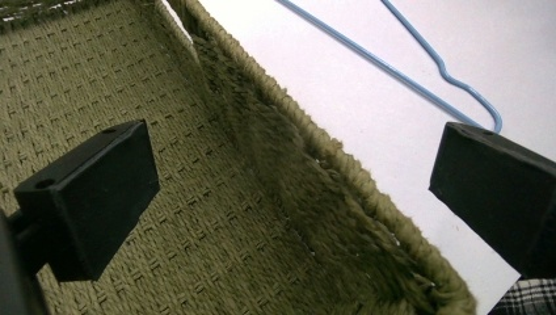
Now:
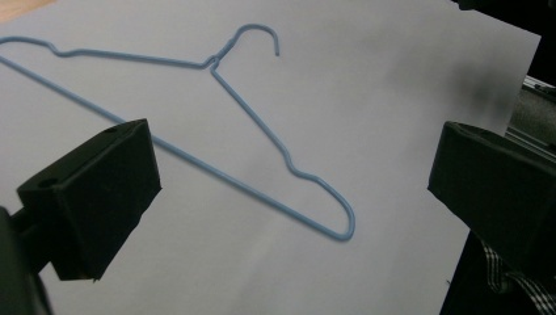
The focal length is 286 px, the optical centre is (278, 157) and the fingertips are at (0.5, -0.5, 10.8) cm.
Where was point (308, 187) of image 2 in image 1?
[459, 92]
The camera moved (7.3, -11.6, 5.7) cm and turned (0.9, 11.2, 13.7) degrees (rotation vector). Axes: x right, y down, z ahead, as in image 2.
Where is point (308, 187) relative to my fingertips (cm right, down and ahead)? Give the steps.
Match in image 1: (459, 92)
Lens distortion: small
Corrected for the turn = (459, 92) rotated by (-0.9, -11.2, -13.7) degrees = (371, 71)
Disparity in y = 71 - 187 = -116 px
Pixels from centre = 71 - 157 = -86 px
Depth = (focal length * move down - pixels from centre * move ahead) / disparity = (286 * (-11.6) - (-86) * 5.7) / (-116) = (-3317.6 - (-490.2)) / (-116) = -2827.4 / (-116) = 24.4 cm
Right of the camera = (x - centre x) * depth / focal length = (308 - 278) * 24.4 / 286 = 2.6 cm
Down from the camera = (y - centre y) * depth / focal length = (187 - 157) * 24.4 / 286 = 2.6 cm
From the fingertips = (right, down, depth) - fingertips = (2.6, 2.6, 24.4) - (0.5, -0.5, 10.8) = (2.1, 3.1, 13.6) cm
If I closed now, would that point be between the fingertips? no
